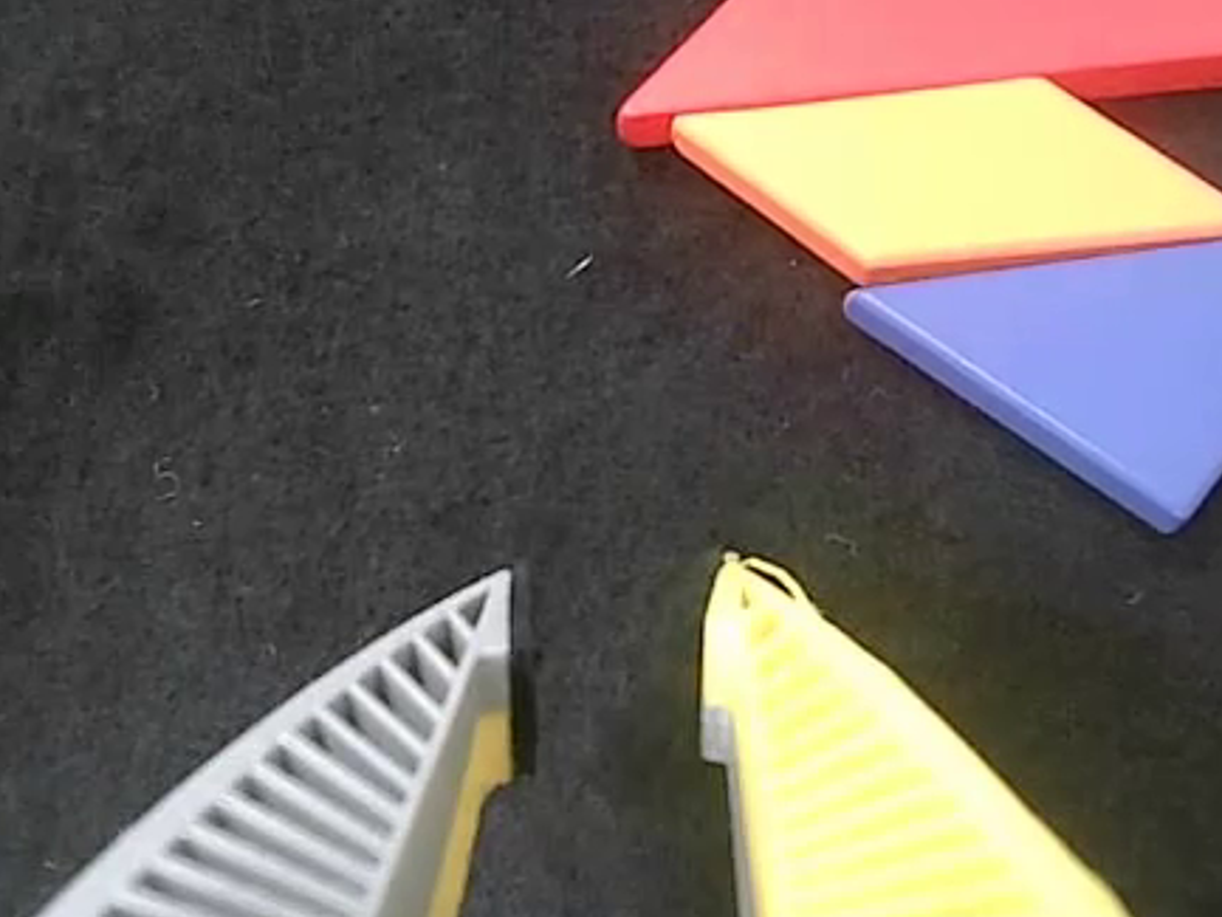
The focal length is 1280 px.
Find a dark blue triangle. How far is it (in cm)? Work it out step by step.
Position in the image: (1138, 345)
Endpoints: (1119, 255), (1155, 530)
Size in the image = √((1155 - 1119)² + (530 - 255)²) = 277 px
Real size ≈ 3.3 cm
Depth = focal length · real size / size in the image = 1280 · 3.3 / 277 = 15.2 cm
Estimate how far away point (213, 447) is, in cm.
17.3
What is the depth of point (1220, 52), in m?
0.166
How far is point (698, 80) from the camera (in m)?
0.173
